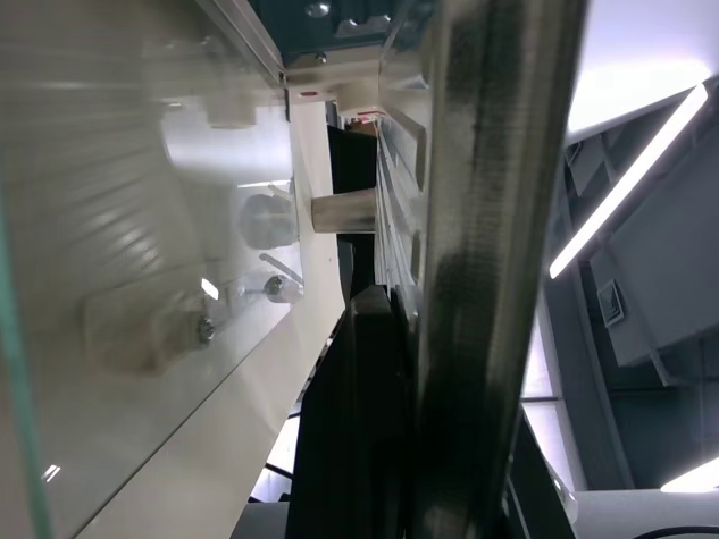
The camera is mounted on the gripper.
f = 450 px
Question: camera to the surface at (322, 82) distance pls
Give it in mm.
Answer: 346

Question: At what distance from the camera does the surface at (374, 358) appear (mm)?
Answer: 65

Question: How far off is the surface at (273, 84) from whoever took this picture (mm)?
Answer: 328

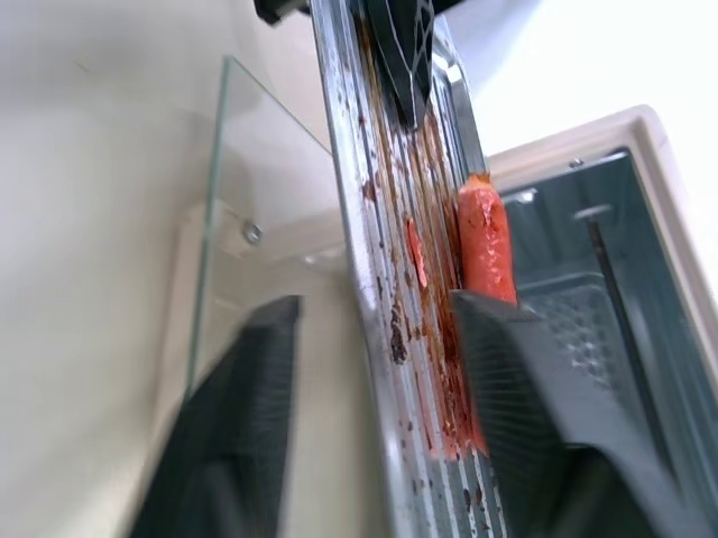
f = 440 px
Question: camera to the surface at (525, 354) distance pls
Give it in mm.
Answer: 69

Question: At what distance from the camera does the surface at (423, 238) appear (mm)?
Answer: 138

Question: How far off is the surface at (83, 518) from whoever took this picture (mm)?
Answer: 139

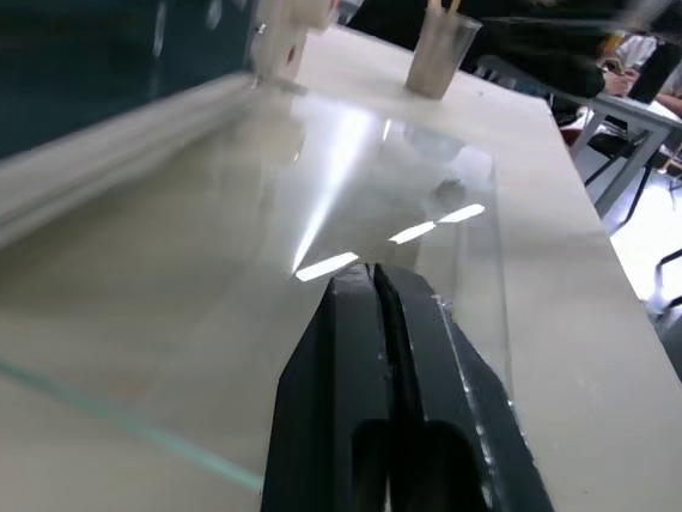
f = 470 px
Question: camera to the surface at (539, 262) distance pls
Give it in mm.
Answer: 305

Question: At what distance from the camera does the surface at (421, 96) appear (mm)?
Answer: 580

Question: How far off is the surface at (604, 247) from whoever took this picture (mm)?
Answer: 357

